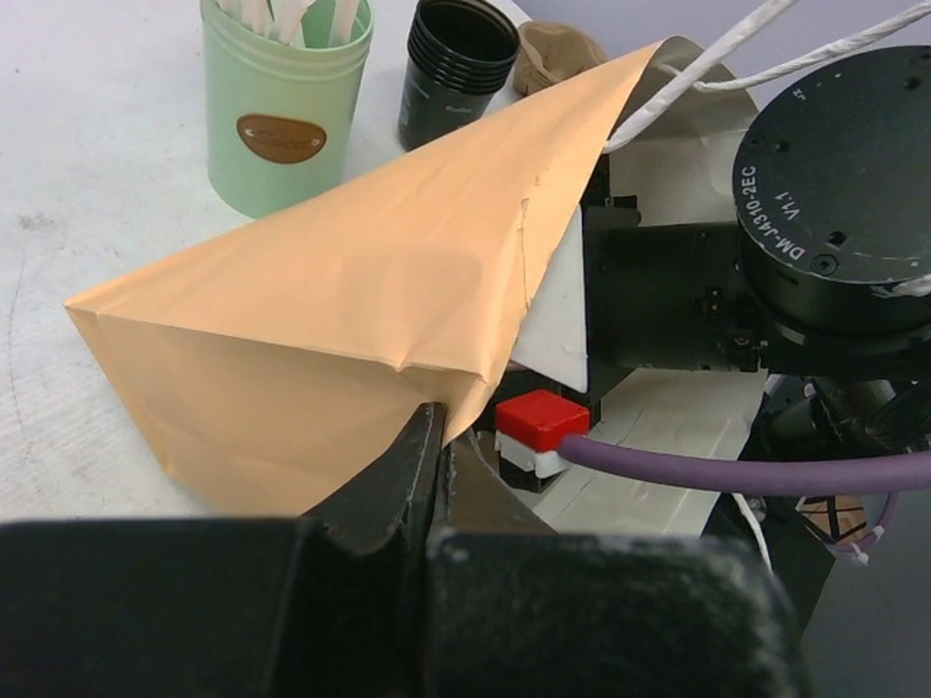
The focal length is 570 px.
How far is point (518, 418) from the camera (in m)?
0.150
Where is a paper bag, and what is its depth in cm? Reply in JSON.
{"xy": [269, 355], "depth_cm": 17.4}
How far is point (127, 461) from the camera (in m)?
0.339
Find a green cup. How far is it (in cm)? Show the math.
Location: (280, 101)
Edge pixels: (207, 109), (354, 109)
Size in the image = 354 - 207 = 147 px
Physical size ≈ 9.8 cm
Distance = focal length * physical size / size in the image = 570 * 9.8 / 147 = 38.0 cm
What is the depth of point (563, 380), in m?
0.156
